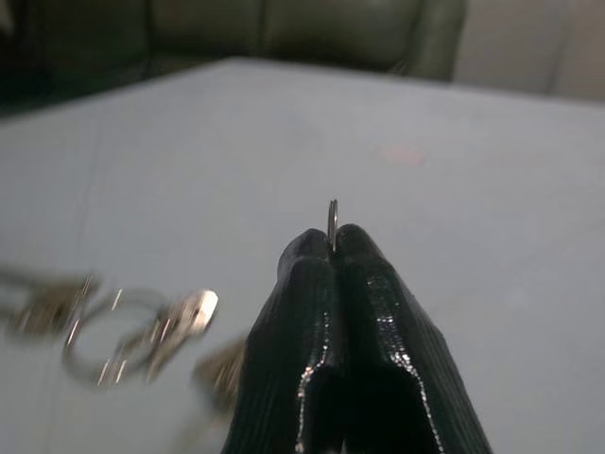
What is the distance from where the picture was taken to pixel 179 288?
0.183m

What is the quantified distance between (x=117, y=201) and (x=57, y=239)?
5.0 centimetres

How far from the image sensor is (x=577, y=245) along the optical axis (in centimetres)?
24.7

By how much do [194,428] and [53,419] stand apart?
0.047m

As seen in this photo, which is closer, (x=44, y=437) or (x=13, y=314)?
(x=44, y=437)

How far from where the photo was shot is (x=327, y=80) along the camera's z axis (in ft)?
2.342

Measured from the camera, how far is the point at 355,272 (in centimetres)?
7.1

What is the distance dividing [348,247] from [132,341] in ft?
0.370

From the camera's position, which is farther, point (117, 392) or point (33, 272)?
point (33, 272)

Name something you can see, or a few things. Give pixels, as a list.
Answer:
- thin metal key ring (332, 215)

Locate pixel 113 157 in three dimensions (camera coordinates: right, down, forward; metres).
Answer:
(-0.160, -0.056, 0.317)

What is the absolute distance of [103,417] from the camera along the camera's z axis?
5.04 inches

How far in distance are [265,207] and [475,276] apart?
0.138 meters

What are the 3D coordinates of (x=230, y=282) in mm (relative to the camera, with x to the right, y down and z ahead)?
(-37, 29, 190)

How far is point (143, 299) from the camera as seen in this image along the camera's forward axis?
0.175 meters

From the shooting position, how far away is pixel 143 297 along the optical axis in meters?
0.176

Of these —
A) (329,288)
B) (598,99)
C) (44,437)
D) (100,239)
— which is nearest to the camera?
(329,288)

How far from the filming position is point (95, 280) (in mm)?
184
